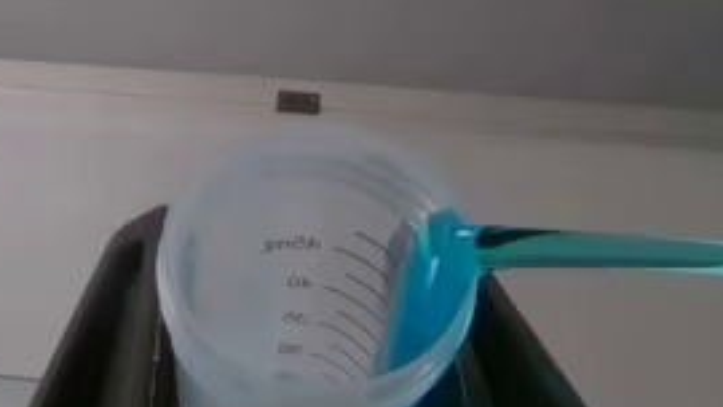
nearer the camera, the point at (649, 140) or the point at (41, 33) = point at (649, 140)
larger camera distance the point at (183, 36) or the point at (127, 178) = point at (183, 36)
the point at (593, 354)–the point at (186, 81) distance (inches) = 21.6
camera depth of the point at (593, 354) (inches) = 40.6
the point at (116, 153) depth (from camera) (inches) = 34.9
estimated depth of the point at (186, 81) (inches) = 35.4
